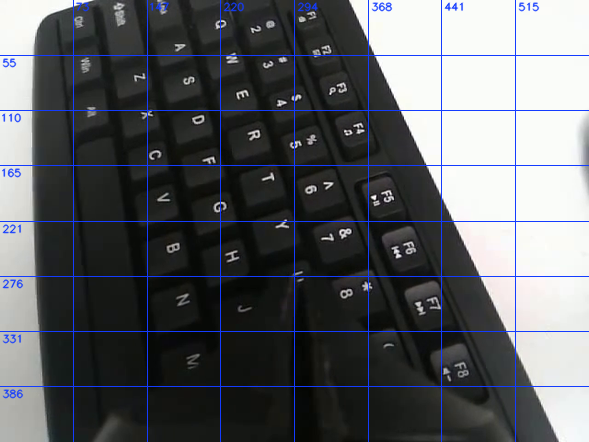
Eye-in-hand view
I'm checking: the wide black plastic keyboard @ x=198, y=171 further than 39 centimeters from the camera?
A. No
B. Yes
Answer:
A
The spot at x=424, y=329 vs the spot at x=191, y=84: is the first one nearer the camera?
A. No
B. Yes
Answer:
B
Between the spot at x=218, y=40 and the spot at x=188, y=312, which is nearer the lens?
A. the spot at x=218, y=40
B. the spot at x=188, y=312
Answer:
B
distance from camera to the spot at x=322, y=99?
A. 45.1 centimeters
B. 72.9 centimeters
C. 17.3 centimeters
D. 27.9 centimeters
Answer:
C
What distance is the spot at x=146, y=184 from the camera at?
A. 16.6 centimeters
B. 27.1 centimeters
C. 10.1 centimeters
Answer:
A
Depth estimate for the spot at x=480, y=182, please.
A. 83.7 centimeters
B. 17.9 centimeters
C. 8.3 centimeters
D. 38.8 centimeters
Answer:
B
